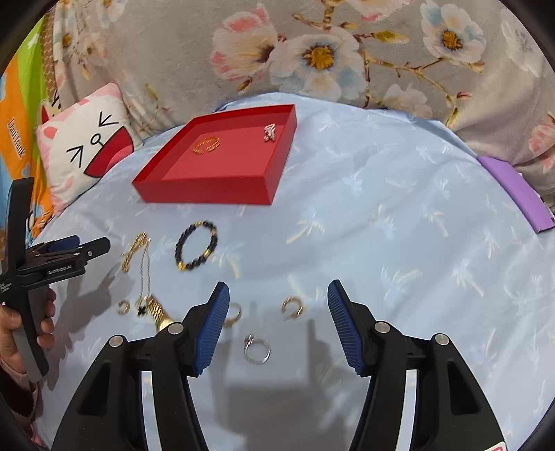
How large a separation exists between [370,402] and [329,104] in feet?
1.63

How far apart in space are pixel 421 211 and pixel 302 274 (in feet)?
0.59

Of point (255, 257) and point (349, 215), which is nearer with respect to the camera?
point (255, 257)

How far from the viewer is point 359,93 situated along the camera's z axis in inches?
15.73

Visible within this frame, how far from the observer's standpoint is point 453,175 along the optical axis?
27.9cm

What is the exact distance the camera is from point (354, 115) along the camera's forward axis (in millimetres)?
383

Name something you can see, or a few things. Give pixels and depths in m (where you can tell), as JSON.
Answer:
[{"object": "cat-face pillow", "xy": [87, 146]}, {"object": "floral grey blanket", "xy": [312, 52], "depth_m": 0.334}, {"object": "gold chain", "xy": [132, 249]}, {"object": "red tray", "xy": [208, 194], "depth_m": 0.280}, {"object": "silver ring", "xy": [257, 349]}, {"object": "gold bangle", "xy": [206, 145]}]

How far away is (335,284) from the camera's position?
4.29 inches

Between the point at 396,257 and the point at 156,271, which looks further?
the point at 156,271

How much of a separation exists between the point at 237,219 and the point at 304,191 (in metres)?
0.10

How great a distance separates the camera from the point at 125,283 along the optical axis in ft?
0.69

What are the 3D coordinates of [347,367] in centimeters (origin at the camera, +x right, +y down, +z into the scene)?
(5.2, 10.1, 13.4)

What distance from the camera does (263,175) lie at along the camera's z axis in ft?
0.78

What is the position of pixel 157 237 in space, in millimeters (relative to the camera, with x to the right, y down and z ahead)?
(-166, 6, 260)

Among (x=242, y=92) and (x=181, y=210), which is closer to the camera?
(x=181, y=210)

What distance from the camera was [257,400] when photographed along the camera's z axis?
12.4cm

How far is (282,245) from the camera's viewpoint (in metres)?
0.23

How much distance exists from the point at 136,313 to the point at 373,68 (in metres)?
0.59
